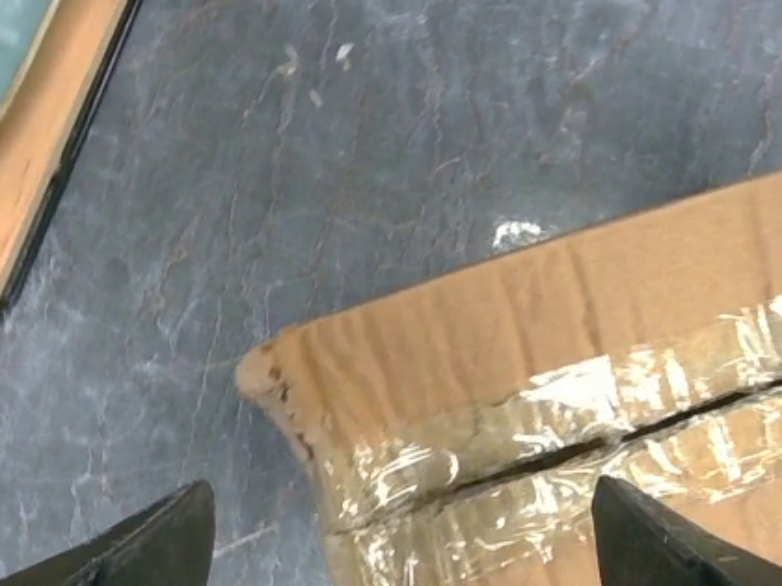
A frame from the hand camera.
- If this photo were mirrored left to right, would the part of the box at [518, 369] end up on the left half?
[A] yes
[B] no
- A
- To get the box at [518, 369] centred in the shot as soon as possible, should the camera turn left or right?
[A] right
[B] left
- A
